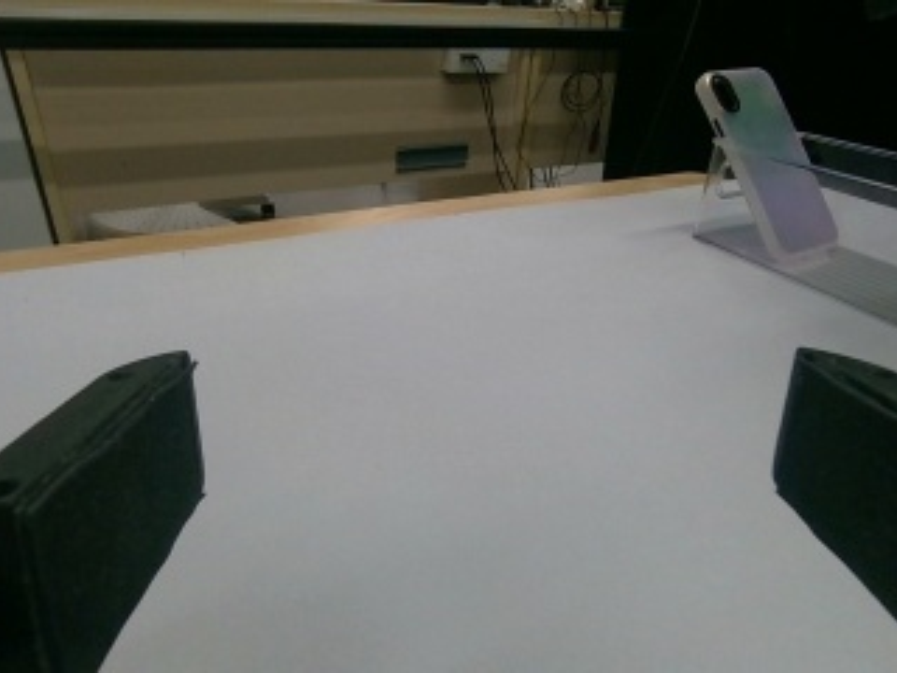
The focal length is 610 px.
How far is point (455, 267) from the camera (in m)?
0.397
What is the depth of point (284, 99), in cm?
136.3
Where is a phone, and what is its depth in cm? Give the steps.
Pixel: (741, 99)
Endpoints: (728, 72), (811, 256)
Span in pixels = √((811 − 728)² + (256 − 72)²) = 202 px
Actual span ≈ 14.8 cm
Depth = focal length × actual span ÷ span in pixels = 610 × 14.8 ÷ 202 = 44.7 cm
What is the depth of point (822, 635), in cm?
17.3
